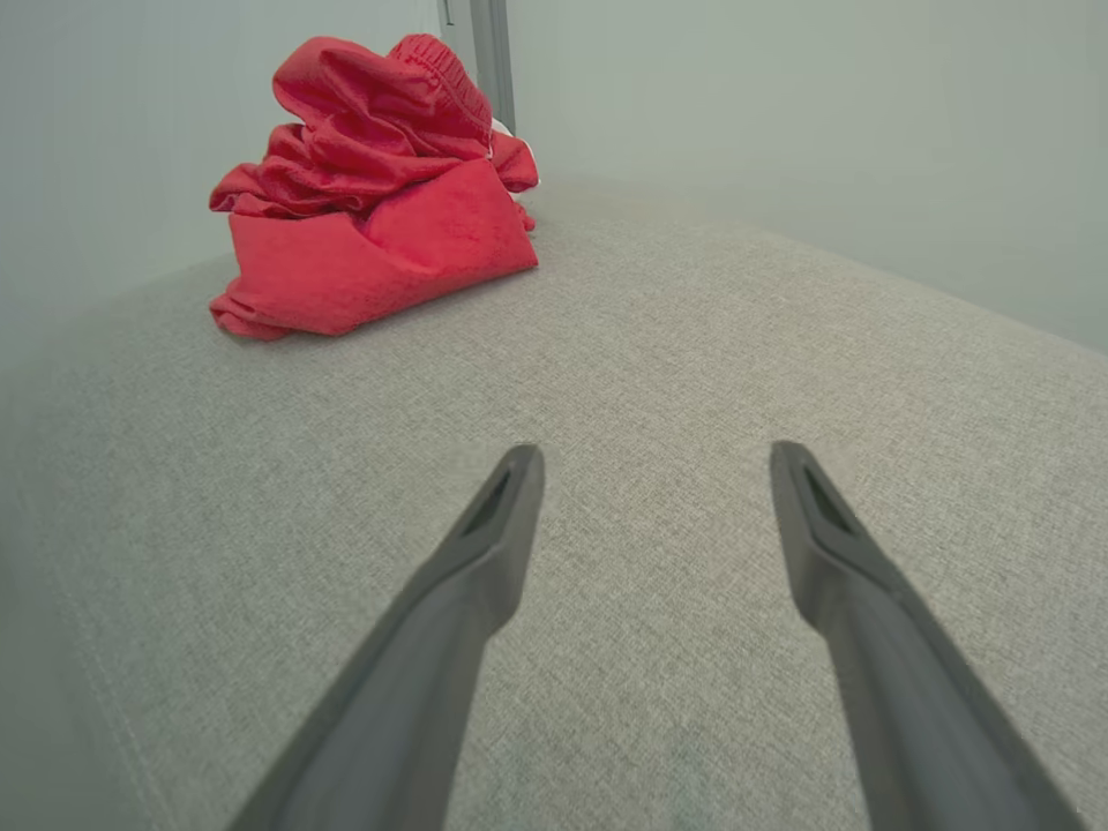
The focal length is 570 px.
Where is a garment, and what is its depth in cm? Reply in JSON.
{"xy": [381, 218], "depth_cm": 31.9}
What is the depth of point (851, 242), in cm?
72.0
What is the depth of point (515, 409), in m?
0.269
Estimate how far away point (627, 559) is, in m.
0.210
